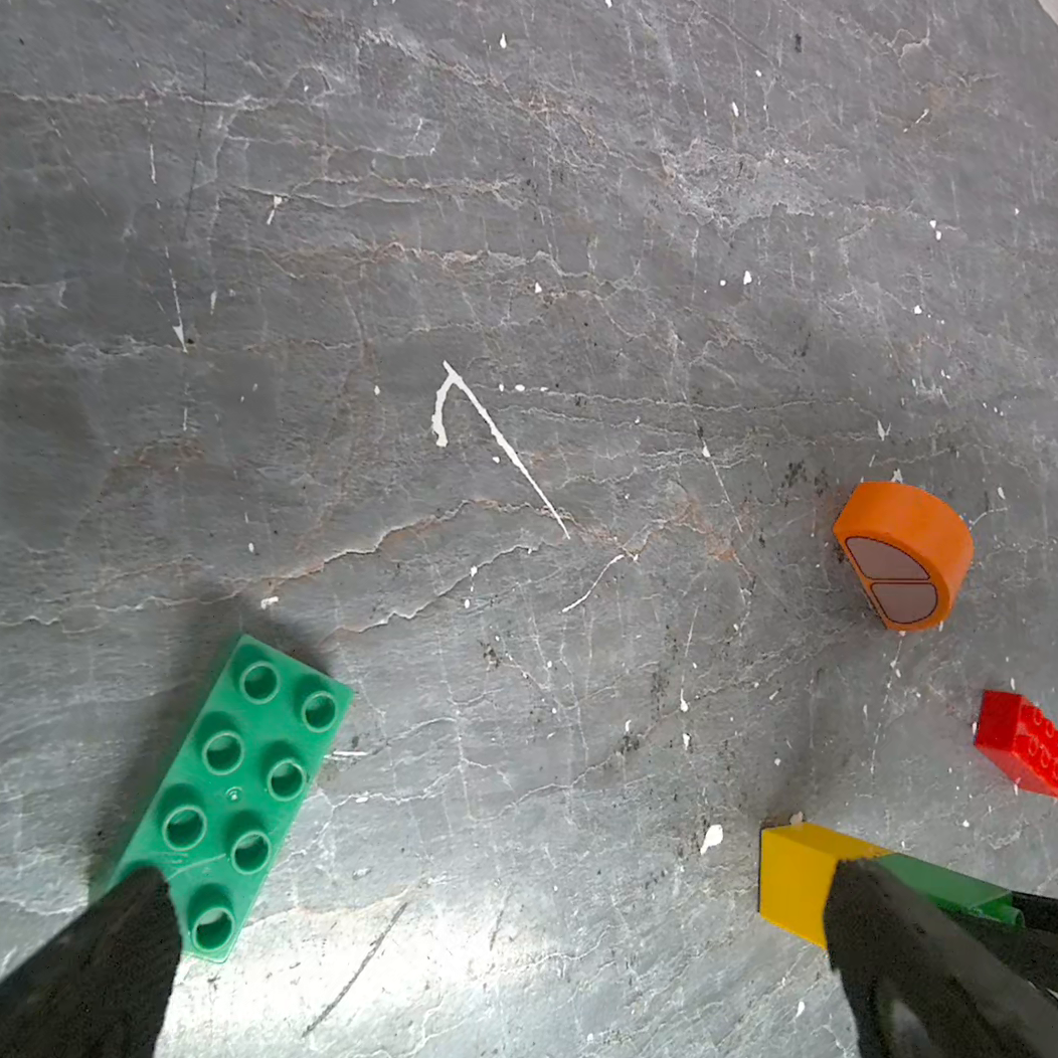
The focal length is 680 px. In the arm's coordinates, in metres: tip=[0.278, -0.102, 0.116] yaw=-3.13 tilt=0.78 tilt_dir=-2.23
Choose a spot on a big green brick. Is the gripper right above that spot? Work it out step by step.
Big green brick: at (235, 789)
Where the gripper would land: (308, 770)
Gap right in the image ≈ -0.022 m
Gap up in the image ≈ 0.002 m
Image right, in the arm's axes = (cos(yaw), sin(yaw)) = (cos(-3.13), sin(-3.13)) = (-1.000, -0.012)
Image up, in the arm's axes = (-sin(yaw), cos(yaw)) = (0.012, -1.000)
Move = gap right * image right + gap up * image up = -0.022 * (-1.000, -0.012) + 0.002 * (0.012, -1.000) = (0.022, -0.002) m
New position = tip + move = (0.278, -0.102) + (0.022, -0.002) = (0.300, -0.104) m
Length of the move = sqrt(0.022^2 + (-0.002)^2) = 0.022 m
Lined up (within 0.02 m)? 0.022 >= 0.02, so no
